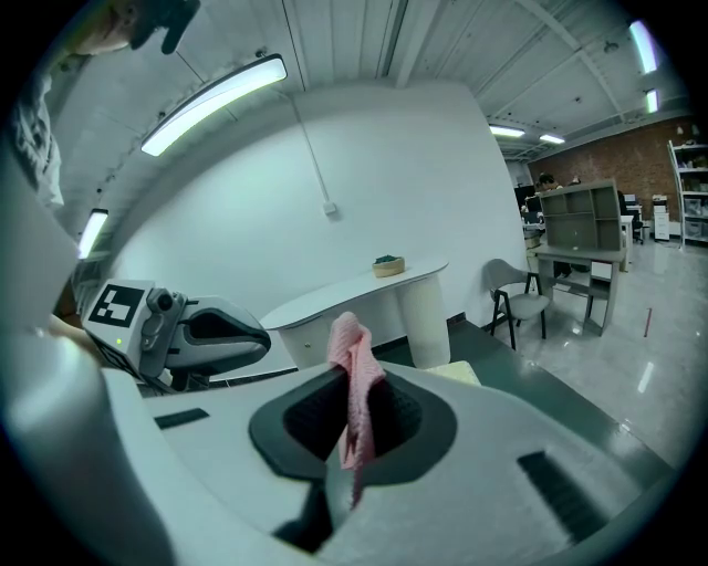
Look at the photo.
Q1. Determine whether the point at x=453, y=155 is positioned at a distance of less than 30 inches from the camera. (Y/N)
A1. N

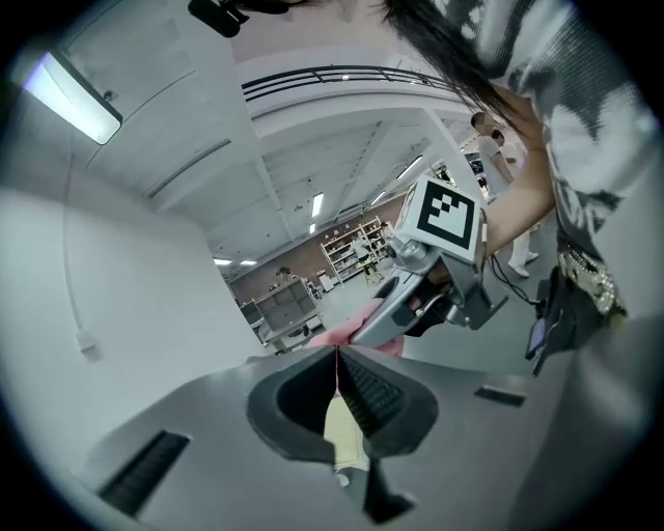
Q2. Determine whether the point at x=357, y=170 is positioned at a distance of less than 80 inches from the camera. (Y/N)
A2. N

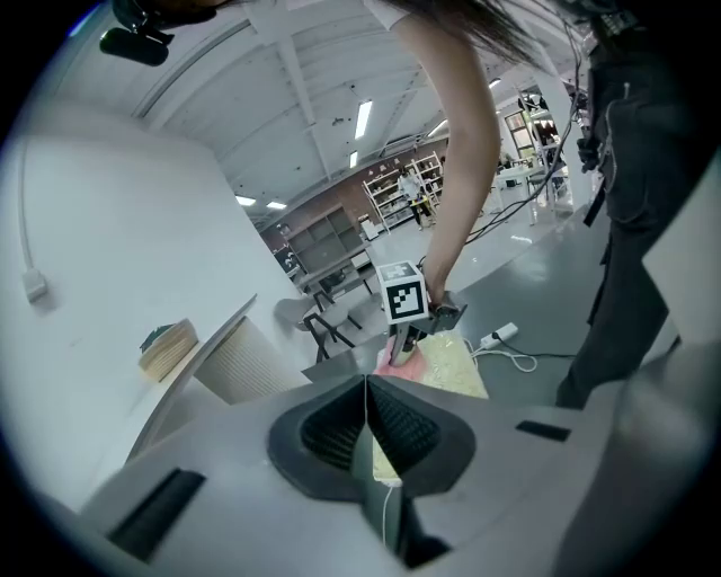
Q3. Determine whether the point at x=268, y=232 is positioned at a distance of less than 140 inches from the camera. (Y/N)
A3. N

